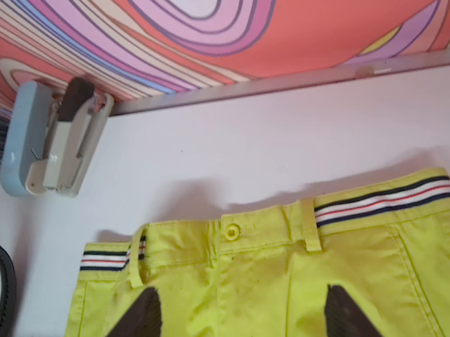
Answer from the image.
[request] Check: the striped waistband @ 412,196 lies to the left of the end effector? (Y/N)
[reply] N
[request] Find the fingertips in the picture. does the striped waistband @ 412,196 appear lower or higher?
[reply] higher
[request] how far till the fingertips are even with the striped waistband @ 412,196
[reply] 168mm
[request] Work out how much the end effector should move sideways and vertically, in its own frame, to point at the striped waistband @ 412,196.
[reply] right: 157mm, down: 90mm
